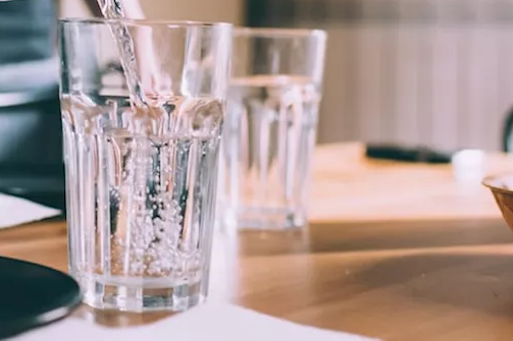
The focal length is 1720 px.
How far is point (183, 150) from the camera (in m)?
0.985
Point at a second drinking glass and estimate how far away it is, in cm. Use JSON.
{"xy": [271, 125], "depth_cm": 128.9}
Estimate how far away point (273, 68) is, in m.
1.283
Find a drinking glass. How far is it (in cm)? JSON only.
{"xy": [143, 158], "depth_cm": 98.1}
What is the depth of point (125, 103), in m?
0.988
